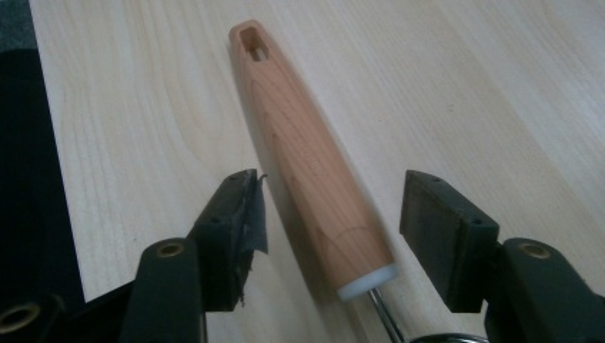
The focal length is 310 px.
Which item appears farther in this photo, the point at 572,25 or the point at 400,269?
the point at 572,25

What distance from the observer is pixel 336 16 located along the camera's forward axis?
15.4 cm

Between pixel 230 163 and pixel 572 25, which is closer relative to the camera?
pixel 230 163

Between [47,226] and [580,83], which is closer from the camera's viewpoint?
[47,226]

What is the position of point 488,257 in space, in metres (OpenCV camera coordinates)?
(0.040, 0.019, 0.066)

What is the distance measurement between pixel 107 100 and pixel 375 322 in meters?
0.141

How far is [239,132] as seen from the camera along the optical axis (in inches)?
5.16

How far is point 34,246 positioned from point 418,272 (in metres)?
0.147

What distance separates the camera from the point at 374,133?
0.134m

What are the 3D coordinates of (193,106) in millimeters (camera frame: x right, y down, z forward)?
(-47, -28, 134)

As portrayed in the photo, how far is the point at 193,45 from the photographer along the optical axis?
0.144 metres

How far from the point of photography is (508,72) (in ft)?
0.484

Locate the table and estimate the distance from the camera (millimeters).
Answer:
(500, 86), 145 millimeters

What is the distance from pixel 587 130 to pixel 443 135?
6.7cm

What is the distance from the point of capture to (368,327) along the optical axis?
10.9 cm

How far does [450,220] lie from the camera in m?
0.073

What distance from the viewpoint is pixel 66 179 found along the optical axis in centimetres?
12.1

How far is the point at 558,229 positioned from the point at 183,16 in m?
0.190
